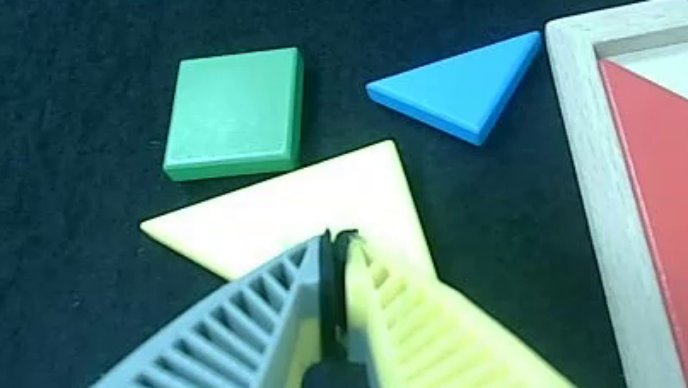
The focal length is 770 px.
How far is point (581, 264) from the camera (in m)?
0.174
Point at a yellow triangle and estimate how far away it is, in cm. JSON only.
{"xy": [357, 190], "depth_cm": 18.4}
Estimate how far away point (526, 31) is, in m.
0.206
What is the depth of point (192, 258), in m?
0.194
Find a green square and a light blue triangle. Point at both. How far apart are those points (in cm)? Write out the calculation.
Green square: at (236, 118), depth ≈ 20.1 cm
Light blue triangle: at (460, 93), depth ≈ 19.4 cm
Gap across the image ≈ 5.8 cm
Depth gap = 20.1 - 19.4 = 0.7 cm
Total distance = √(gap across the image² + depth gap²) = √(5.8² + 0.7²) = 5.8 cm
